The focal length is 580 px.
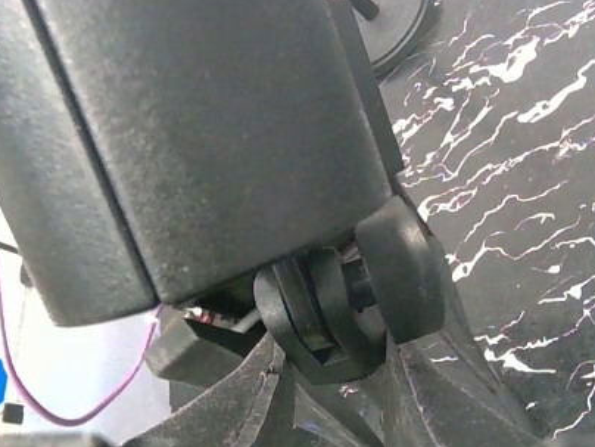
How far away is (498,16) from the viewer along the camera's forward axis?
0.47 m

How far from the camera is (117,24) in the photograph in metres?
0.09

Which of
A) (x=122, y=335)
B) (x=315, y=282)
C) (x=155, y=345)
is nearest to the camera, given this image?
(x=315, y=282)

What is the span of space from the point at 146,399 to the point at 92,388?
0.462 ft

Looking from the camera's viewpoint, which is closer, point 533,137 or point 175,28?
point 175,28

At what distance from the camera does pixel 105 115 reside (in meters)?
0.09

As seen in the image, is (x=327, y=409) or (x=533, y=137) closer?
(x=327, y=409)

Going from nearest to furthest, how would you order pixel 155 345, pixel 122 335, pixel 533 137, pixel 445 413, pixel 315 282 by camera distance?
pixel 445 413
pixel 315 282
pixel 155 345
pixel 533 137
pixel 122 335

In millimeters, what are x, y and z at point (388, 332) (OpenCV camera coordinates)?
(20, 24, 124)

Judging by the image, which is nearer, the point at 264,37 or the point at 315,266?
the point at 264,37

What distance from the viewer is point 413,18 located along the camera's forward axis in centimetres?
52.3

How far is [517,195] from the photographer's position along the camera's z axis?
1.295 feet

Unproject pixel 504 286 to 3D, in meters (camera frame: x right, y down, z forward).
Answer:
(0.139, 0.042, 0.376)

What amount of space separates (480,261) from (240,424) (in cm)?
34.4

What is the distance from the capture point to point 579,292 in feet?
1.11

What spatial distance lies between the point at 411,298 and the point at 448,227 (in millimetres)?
328

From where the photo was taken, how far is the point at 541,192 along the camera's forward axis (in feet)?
1.25

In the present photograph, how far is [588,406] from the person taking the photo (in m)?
0.31

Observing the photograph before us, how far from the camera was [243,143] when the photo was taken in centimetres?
8.9

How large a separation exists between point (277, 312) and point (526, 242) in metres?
0.30

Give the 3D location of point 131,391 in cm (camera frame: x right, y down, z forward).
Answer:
(-19.1, 19.4, 67.3)

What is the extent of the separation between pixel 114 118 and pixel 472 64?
1.433ft

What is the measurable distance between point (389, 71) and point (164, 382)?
1.312 feet
